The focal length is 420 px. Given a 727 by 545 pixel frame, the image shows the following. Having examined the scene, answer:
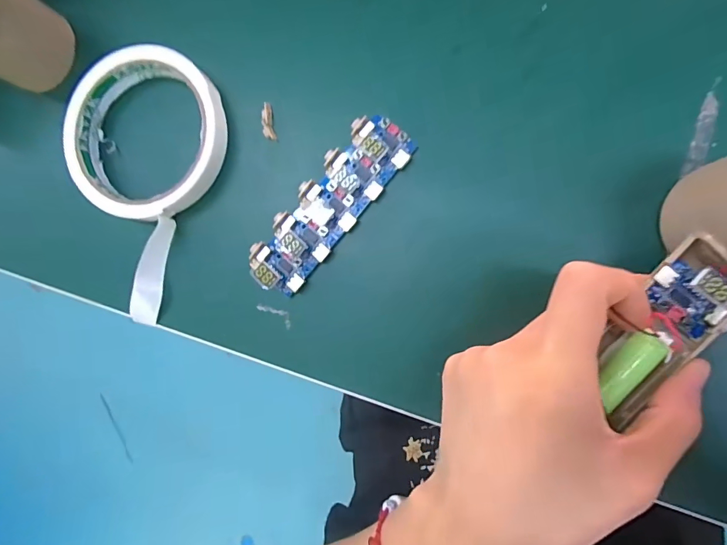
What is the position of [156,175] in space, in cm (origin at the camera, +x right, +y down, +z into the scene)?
(-14.1, -6.6, 28.8)

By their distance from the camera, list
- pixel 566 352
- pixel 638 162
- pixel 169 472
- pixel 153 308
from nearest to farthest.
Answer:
pixel 566 352 → pixel 638 162 → pixel 153 308 → pixel 169 472

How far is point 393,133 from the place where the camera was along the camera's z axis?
223 mm

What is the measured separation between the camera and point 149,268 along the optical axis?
0.782ft

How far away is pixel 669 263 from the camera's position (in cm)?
17.7

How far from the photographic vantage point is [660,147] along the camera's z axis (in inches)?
8.43

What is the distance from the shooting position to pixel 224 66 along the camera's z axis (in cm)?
24.5

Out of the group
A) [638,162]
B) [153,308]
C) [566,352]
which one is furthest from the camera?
[153,308]

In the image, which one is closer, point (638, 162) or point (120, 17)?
point (638, 162)

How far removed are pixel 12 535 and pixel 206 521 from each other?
1.492 ft

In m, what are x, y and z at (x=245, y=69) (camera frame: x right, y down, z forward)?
(-0.069, -0.118, 0.246)

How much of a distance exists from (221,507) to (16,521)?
0.495 metres

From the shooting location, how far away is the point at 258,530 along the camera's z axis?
126.5 cm

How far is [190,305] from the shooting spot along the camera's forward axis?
0.818 ft

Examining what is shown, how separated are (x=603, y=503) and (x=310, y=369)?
5.75 inches

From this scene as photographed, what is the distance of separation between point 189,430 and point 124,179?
1.199m

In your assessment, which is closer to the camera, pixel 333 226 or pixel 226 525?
pixel 333 226

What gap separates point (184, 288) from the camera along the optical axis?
9.76 inches

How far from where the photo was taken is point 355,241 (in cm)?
23.5

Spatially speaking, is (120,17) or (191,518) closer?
(120,17)

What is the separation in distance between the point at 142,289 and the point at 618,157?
270 millimetres

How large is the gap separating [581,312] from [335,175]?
13.7 cm

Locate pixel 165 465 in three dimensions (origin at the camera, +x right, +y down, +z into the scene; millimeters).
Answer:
(-570, 556, 1217)
